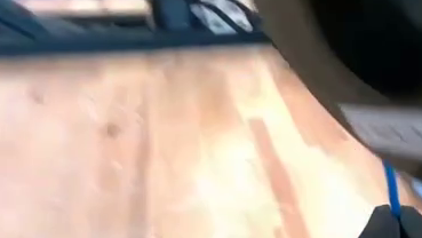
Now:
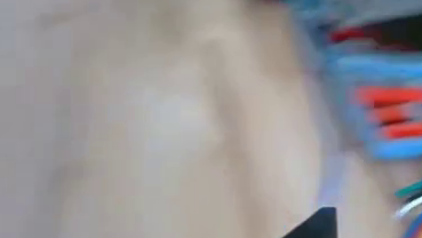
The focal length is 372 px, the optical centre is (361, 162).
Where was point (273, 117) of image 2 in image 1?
[327, 187]
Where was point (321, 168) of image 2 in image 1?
hidden
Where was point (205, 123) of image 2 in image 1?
[261, 207]
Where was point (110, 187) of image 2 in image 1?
out of view
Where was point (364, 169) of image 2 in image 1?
out of view
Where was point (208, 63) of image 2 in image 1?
[256, 142]
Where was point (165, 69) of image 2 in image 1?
[216, 157]
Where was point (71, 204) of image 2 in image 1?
out of view
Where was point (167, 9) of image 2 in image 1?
[211, 94]
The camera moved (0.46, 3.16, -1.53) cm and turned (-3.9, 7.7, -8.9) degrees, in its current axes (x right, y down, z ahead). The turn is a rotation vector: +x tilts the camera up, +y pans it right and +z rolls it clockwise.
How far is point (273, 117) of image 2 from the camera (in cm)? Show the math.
Same point in image 1: (327, 187)
Lens distortion: small
Corrected for the turn = (327, 187) rotated by (3.9, -7.7, 8.9) degrees = (274, 152)
Parallax in y = 152 - 117 = 35 px
Pixels from centre = 152 - 162 = -10 px
Depth = (focal length * move down - pixels from centre * move ahead) / parallax = (372 * 3.16 - (-10) * (-1.53)) / 35 = (1175.52 - 15.3) / 35 = 1160.22 / 35 = 33.1 cm
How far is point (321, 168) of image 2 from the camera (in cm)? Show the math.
Same point in image 1: hidden, so can't triangulate
Depth ≈ 30.1 cm
